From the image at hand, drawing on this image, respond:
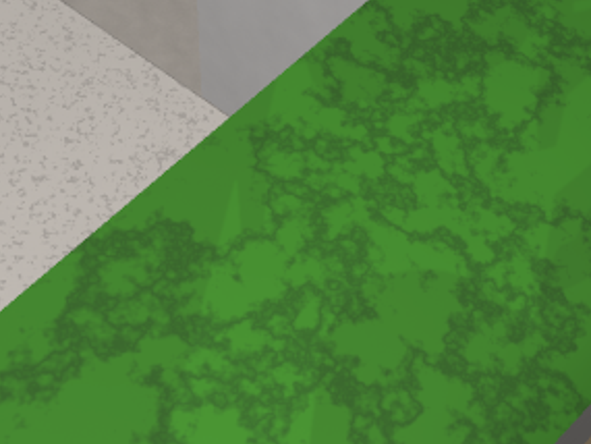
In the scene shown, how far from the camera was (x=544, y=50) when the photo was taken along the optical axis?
32.8 cm

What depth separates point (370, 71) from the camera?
0.311 m

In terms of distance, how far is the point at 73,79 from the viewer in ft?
0.965

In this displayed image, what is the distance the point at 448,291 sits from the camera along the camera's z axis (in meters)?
0.264

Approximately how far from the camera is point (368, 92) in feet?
1.002

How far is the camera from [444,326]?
257 millimetres

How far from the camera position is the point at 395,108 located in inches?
11.92
